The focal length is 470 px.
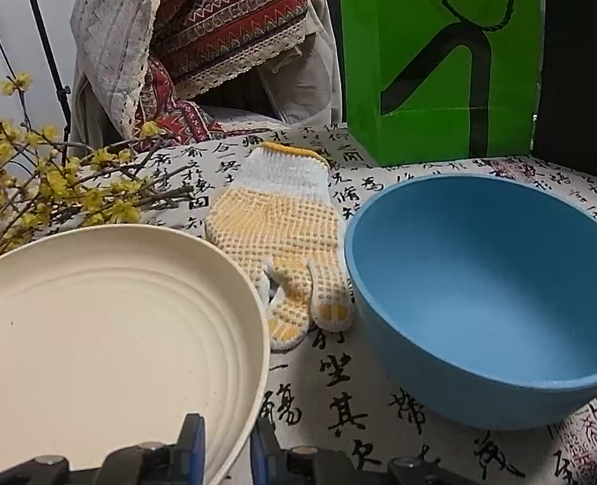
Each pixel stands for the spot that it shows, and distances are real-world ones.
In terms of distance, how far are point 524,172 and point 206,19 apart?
26.61 inches

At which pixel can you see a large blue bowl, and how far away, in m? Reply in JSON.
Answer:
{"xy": [498, 296], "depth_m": 0.269}

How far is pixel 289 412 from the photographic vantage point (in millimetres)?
226

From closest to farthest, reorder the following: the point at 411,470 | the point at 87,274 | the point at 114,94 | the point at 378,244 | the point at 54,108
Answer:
1. the point at 411,470
2. the point at 87,274
3. the point at 378,244
4. the point at 114,94
5. the point at 54,108

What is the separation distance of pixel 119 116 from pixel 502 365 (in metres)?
0.71

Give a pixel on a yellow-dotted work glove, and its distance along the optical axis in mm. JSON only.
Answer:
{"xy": [282, 232], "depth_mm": 322}

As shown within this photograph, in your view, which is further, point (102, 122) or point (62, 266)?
point (102, 122)

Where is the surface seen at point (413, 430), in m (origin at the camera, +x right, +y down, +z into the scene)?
(0.059, 0.089, 0.214)

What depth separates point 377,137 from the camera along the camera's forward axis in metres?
0.43

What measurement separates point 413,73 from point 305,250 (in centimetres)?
20.5

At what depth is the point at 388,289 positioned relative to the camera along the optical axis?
0.25 m

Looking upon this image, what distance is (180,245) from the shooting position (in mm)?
214

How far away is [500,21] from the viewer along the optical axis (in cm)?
36.9

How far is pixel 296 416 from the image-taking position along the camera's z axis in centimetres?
22.4

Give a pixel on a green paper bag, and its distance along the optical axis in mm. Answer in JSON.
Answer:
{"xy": [441, 16], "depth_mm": 365}

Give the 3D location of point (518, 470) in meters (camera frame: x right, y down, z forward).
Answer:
(0.110, 0.103, 0.190)

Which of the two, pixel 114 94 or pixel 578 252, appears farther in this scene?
pixel 114 94

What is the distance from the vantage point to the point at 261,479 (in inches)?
3.70

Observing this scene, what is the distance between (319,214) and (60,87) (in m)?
1.47

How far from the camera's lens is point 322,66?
3.409 feet

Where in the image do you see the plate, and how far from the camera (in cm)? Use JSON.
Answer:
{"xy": [72, 353], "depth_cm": 18.8}
